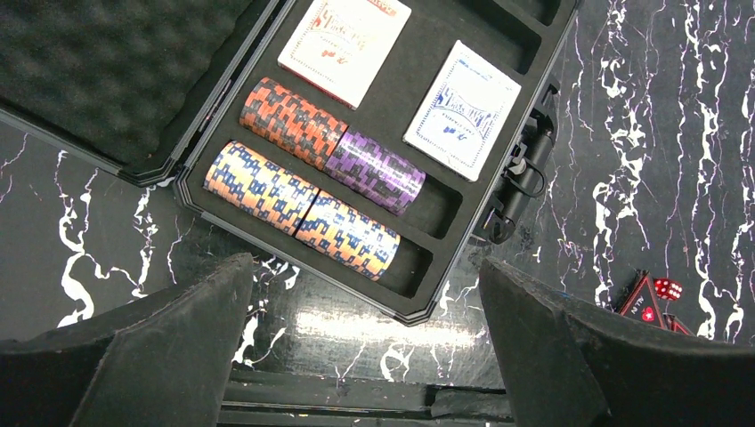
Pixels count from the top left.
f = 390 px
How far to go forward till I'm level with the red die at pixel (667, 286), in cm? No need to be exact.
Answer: 11 centimeters
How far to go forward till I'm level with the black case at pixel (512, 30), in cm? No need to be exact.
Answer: 25 centimeters
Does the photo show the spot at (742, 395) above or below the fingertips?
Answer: Below
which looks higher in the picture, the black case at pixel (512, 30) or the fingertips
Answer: The black case at pixel (512, 30)
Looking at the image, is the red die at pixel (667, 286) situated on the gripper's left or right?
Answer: Right
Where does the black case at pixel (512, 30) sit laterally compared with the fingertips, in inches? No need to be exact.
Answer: Right: 5 inches
